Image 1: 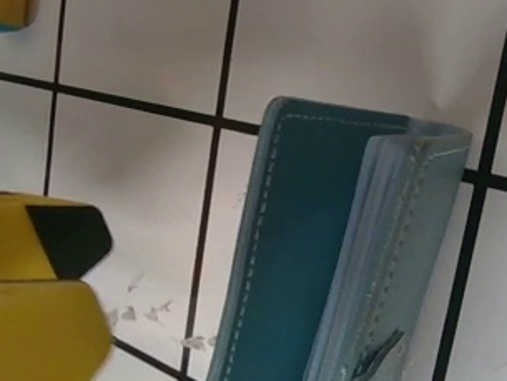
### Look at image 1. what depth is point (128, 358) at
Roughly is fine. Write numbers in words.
Two hundred seventy-five millimetres.

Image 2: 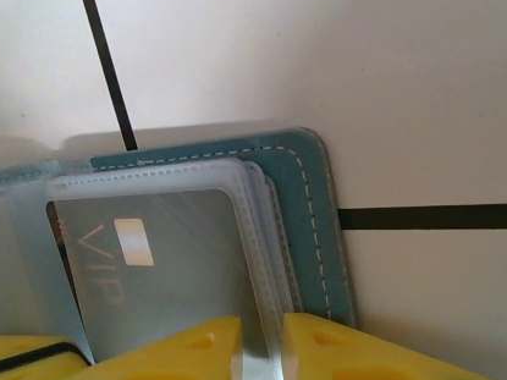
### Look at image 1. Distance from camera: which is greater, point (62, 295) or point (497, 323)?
Point (497, 323).

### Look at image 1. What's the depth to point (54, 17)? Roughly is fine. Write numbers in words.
Two hundred ninety-nine millimetres.

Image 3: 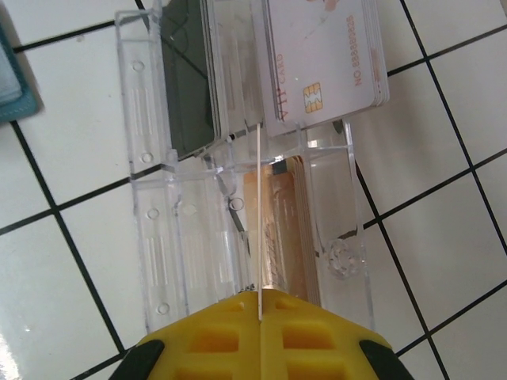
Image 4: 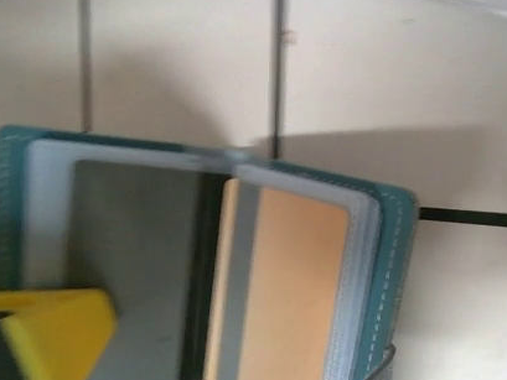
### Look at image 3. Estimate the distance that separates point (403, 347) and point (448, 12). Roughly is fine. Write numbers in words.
Two hundred seventy-eight millimetres.

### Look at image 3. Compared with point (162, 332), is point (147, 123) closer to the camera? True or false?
False.

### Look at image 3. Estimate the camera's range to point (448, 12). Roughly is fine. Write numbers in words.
Two hundred sixty-four millimetres.

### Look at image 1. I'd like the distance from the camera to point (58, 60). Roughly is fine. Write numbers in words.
Two hundred ninety-nine millimetres.

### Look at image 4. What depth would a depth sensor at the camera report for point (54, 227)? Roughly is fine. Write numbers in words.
One hundred forty-eight millimetres.

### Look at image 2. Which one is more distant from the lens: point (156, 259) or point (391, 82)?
Point (156, 259).

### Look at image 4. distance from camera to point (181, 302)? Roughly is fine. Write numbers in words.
One hundred seventy-four millimetres.

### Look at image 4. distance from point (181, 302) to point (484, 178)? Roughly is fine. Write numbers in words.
One hundred eight millimetres.

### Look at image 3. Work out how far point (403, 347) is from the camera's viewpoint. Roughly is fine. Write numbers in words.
Two hundred thirty-seven millimetres.

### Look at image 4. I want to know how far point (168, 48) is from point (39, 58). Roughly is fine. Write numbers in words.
Eighty-one millimetres.

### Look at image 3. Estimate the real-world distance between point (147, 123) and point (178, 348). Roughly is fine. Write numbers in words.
One hundred seventy-two millimetres.

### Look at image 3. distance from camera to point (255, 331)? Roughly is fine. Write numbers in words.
Sixty-seven millimetres.

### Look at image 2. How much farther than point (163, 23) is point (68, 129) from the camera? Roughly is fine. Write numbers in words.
Twenty-eight millimetres.

